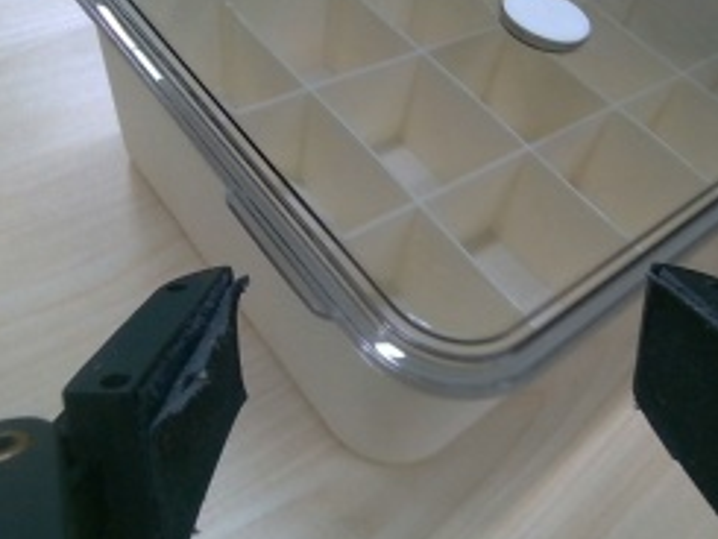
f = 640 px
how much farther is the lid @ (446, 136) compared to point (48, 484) Around 21.1 cm.
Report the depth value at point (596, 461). Around 22.4 cm.
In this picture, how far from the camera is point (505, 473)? Around 21.5 cm.
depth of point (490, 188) Around 24.1 cm.
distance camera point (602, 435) Around 23.0 cm.
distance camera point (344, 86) Around 24.5 cm.
